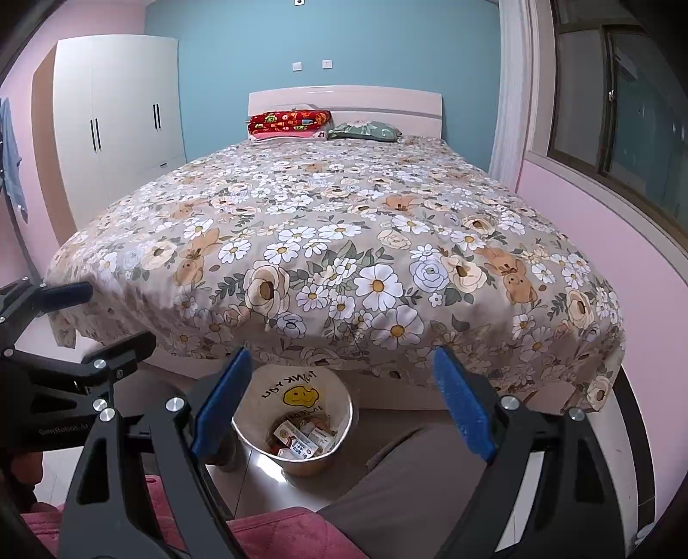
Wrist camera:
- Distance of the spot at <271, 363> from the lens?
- about 52.1cm
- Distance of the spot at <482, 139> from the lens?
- about 195.4cm
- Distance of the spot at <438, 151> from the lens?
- about 159.1cm
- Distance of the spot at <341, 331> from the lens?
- about 41.0cm
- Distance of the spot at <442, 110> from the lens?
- about 190.0cm
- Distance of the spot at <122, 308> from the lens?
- about 45.7cm
